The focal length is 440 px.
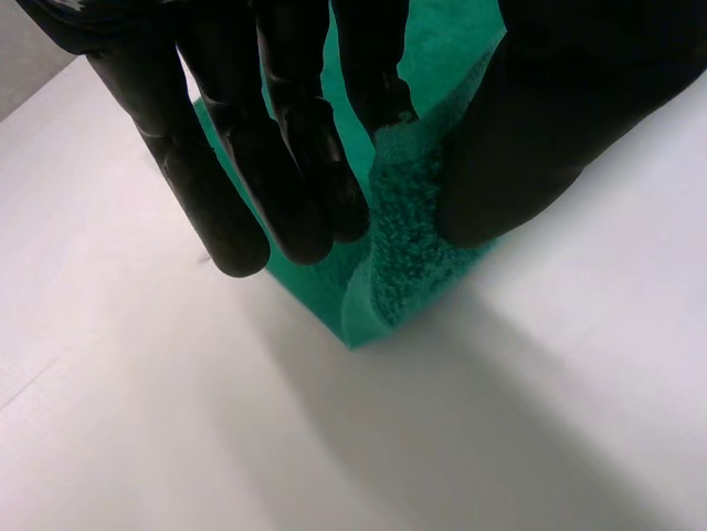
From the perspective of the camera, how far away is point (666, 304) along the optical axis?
0.615ft

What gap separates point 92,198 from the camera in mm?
386

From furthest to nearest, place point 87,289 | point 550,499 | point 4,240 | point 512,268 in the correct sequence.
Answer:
point 4,240, point 87,289, point 512,268, point 550,499

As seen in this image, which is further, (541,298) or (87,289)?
(87,289)

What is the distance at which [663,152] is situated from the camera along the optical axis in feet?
0.721

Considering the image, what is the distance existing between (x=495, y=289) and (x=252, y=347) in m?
0.131

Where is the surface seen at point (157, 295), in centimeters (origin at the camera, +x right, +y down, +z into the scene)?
(-12.9, 1.8, 28.4)

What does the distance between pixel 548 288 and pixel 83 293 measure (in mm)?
315

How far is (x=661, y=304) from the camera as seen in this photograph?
0.617 feet

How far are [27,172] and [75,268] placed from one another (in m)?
0.349

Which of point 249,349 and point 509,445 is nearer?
point 509,445

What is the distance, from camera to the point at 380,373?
20.9 cm

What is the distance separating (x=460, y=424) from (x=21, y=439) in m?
0.269

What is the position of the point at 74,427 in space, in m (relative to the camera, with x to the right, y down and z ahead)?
(-0.169, 0.096, 0.260)

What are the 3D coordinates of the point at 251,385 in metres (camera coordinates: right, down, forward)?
(-0.054, 0.061, 0.226)

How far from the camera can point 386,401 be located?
0.665ft

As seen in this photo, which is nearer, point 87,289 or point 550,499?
point 550,499

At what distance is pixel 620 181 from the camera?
21.9 centimetres

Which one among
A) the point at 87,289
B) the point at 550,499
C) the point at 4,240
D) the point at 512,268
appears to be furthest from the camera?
the point at 4,240

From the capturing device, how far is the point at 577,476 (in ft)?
0.555

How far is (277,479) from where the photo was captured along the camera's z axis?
199 mm

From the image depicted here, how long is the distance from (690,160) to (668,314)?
3.33 inches

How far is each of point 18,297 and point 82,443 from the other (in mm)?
172
